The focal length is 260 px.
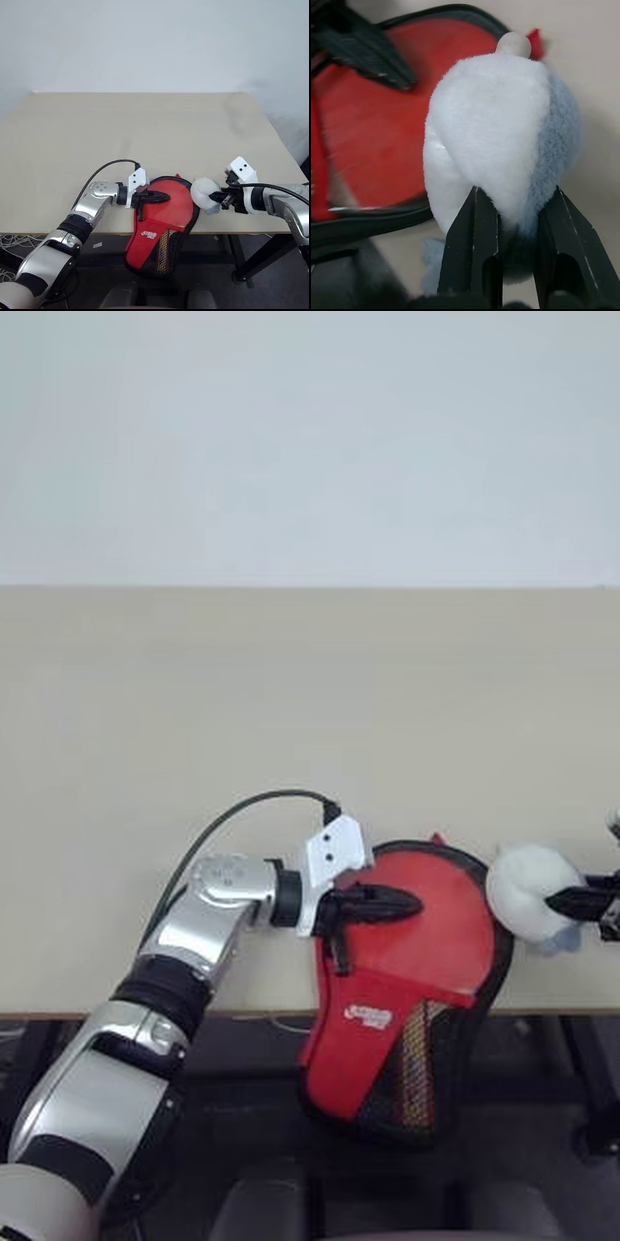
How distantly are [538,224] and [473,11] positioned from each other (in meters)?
0.192

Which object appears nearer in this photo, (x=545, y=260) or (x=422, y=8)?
(x=545, y=260)

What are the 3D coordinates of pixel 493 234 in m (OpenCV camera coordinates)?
(0.007, 0.019, 0.062)

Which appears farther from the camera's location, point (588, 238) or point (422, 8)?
point (422, 8)

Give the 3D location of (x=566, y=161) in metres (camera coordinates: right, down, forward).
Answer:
(0.028, 0.002, 0.072)

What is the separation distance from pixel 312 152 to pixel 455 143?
14.7cm

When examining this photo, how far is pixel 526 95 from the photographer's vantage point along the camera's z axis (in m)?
0.070

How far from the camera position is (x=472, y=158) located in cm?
7.1

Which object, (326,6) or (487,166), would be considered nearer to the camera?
(487,166)

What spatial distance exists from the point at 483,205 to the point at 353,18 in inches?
6.28

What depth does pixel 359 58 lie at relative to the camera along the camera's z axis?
164 mm

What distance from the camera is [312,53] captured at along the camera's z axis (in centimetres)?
19.4

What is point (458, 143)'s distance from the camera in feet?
0.246

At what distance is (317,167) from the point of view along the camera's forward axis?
17.6 cm

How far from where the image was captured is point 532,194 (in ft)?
0.216

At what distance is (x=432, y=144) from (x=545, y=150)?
44 mm

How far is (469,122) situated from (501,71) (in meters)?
0.019

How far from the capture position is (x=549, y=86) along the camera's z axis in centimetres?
7.1

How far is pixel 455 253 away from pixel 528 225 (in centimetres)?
2.1

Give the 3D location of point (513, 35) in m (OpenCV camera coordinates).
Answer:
(0.020, -0.050, 0.107)

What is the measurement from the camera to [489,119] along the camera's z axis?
2.80 inches
